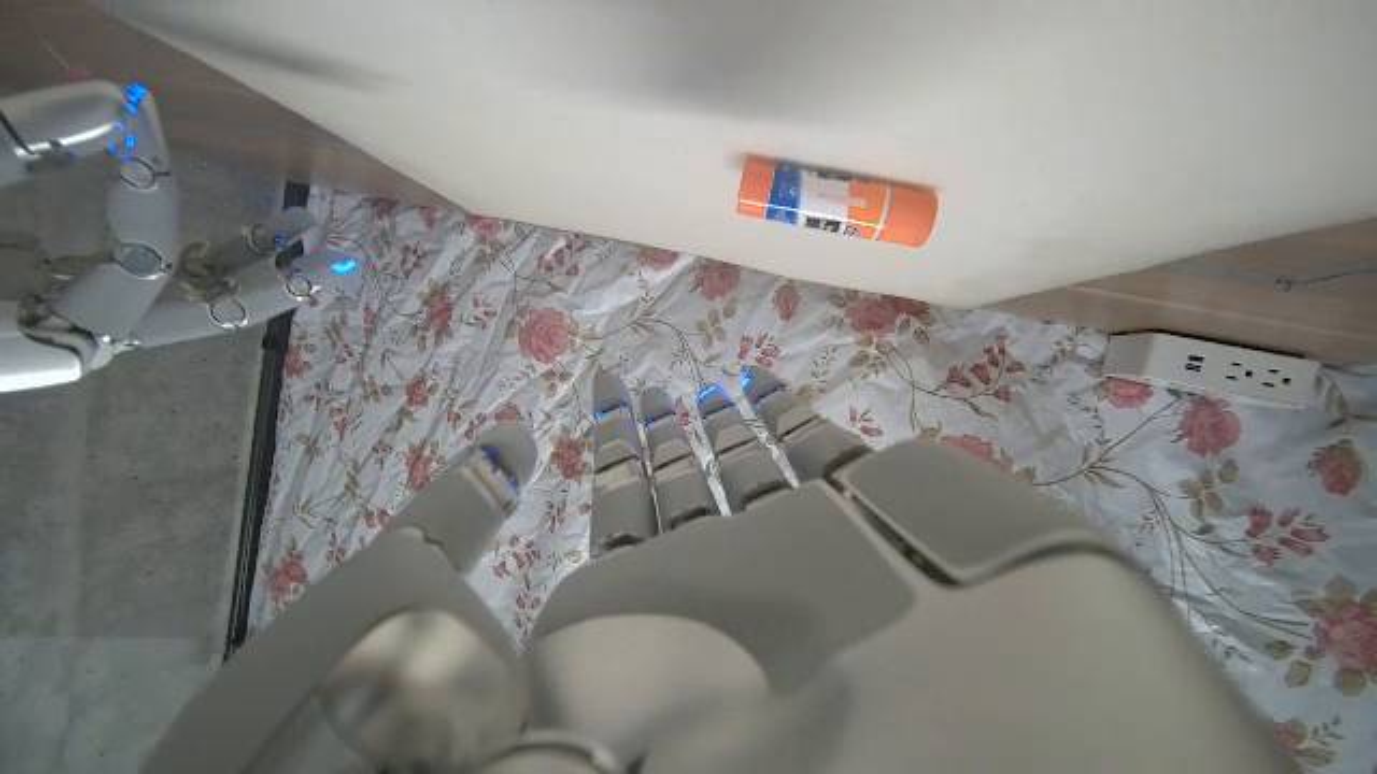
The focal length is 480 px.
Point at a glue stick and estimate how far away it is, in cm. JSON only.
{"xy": [840, 198], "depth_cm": 25.8}
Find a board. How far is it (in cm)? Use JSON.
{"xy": [536, 110], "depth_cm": 26.5}
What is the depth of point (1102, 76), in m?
0.15
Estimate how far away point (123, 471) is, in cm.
75.6
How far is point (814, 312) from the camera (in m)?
0.61
